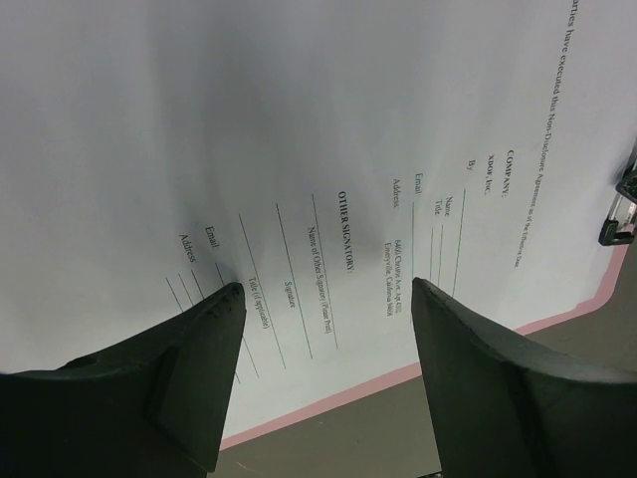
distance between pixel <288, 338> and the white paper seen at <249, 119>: 10 cm
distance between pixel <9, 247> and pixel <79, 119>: 5 cm
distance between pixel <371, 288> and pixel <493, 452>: 10 cm
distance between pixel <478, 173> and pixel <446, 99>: 4 cm
